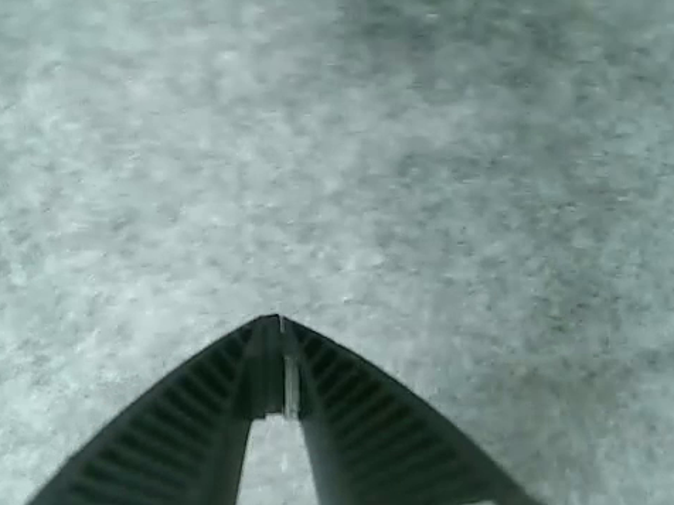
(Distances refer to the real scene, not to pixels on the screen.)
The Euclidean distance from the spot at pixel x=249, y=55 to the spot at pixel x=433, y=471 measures 14 centimeters.
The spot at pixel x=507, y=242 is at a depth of 21 centimeters.
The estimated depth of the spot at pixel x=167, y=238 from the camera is 21 centimeters.
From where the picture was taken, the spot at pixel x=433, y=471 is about 9 centimeters away.
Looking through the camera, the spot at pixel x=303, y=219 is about 21 centimeters away.
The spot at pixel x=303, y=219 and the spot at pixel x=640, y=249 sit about 11 centimeters from each other.
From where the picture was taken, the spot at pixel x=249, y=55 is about 19 centimeters away.
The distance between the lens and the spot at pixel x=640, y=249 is 21 centimeters.
